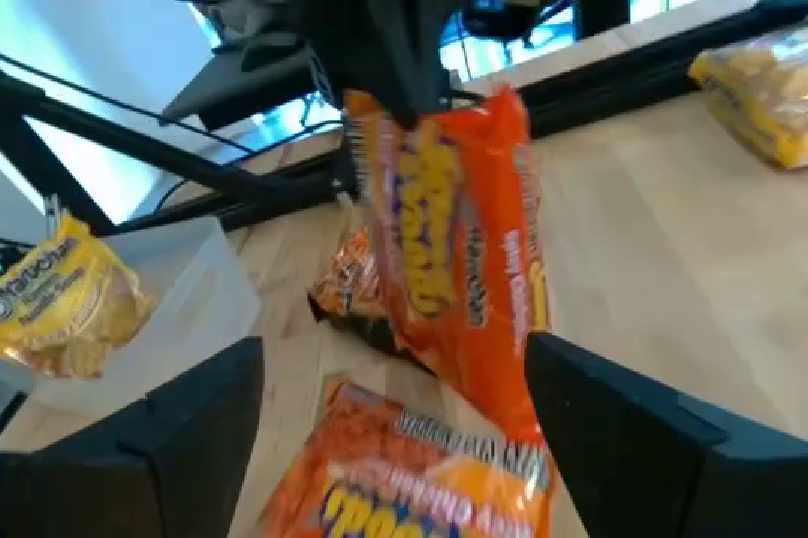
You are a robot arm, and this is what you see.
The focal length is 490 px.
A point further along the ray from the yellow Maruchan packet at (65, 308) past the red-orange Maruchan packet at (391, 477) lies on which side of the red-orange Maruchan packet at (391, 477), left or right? Right
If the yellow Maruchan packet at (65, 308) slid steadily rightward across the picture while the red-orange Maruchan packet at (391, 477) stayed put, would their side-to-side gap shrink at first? Yes
